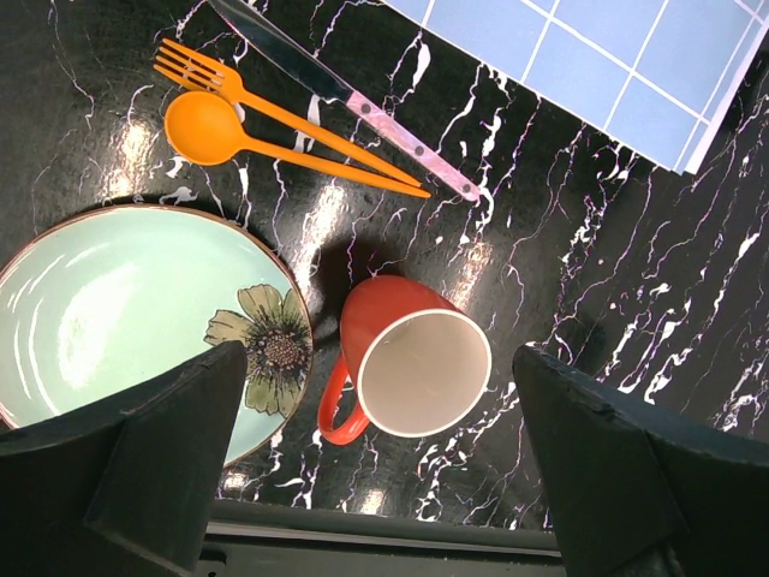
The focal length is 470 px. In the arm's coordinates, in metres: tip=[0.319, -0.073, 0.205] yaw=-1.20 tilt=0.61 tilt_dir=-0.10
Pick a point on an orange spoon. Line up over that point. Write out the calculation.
Orange spoon: at (204, 131)
Going straight down, the gripper lands at: (299, 232)
Offset right in the picture ≈ -0.055 m
Offset up in the picture ≈ 0.066 m
Picture right, in the arm's axes = (cos(yaw), sin(yaw)) = (cos(-1.20), sin(-1.20)) = (0.362, -0.932)
Picture up, in the arm's axes = (-sin(yaw), cos(yaw)) = (0.932, 0.362)
Move = offset right × picture right + offset up × picture up = -0.055 × (0.362, -0.932) + 0.066 × (0.932, 0.362) = (0.042, 0.075) m
New position = tip + move = (0.319, -0.073) + (0.042, 0.075) = (0.361, 0.002) m
Distance to move = √(0.042² + 0.075²) = 0.086 m
Lined up to begin with (within 0.02 m)? 0.086 ≥ 0.02, so no
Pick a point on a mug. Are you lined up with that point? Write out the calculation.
Mug: at (415, 357)
Going straight down, the gripper lands at: (299, 232)
Offset right in the picture ≈ 0.072 m
Offset up in the picture ≈ -0.087 m
Picture right, in the arm's axes = (cos(yaw), sin(yaw)) = (cos(-1.20), sin(-1.20)) = (0.362, -0.932)
Picture up, in the arm's axes = (-sin(yaw), cos(yaw)) = (0.932, 0.362)
Move = offset right × picture right + offset up × picture up = 0.072 × (0.362, -0.932) + (-0.087) × (0.932, 0.362) = (-0.055, -0.099) m
New position = tip + move = (0.319, -0.073) + (-0.055, -0.099) = (0.264, -0.172) m
Distance to move = √((-0.055)² + (-0.099)²) = 0.113 m
Lined up (within 0.02 m)? 0.113 ≥ 0.02, so no
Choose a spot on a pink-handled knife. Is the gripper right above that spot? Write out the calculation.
Pink-handled knife: at (252, 27)
Going straight down, the gripper lands at: (299, 232)
Offset right in the picture ≈ -0.022 m
Offset up in the picture ≈ 0.126 m
Picture right, in the arm's axes = (cos(yaw), sin(yaw)) = (cos(-1.20), sin(-1.20)) = (0.362, -0.932)
Picture up, in the arm's axes = (-sin(yaw), cos(yaw)) = (0.932, 0.362)
Move = offset right × picture right + offset up × picture up = -0.022 × (0.362, -0.932) + 0.126 × (0.932, 0.362) = (0.109, 0.066) m
New position = tip + move = (0.319, -0.073) + (0.109, 0.066) = (0.428, -0.007) m
Distance to move = √(0.109² + 0.066²) = 0.127 m
Lined up (within 0.02 m)? 0.127 ≥ 0.02, so no
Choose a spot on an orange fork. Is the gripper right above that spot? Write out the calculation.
Orange fork: at (194, 71)
Going straight down, the gripper lands at: (299, 232)
Offset right in the picture ≈ -0.058 m
Offset up in the picture ≈ 0.100 m
Picture right, in the arm's axes = (cos(yaw), sin(yaw)) = (cos(-1.20), sin(-1.20)) = (0.362, -0.932)
Picture up, in the arm's axes = (-sin(yaw), cos(yaw)) = (0.932, 0.362)
Move = offset right × picture right + offset up × picture up = -0.058 × (0.362, -0.932) + 0.100 × (0.932, 0.362) = (0.072, 0.090) m
New position = tip + move = (0.319, -0.073) + (0.072, 0.090) = (0.391, 0.017) m
Distance to move = √(0.072² + 0.090²) = 0.115 m
Lined up (within 0.02 m)? 0.115 ≥ 0.02, so no
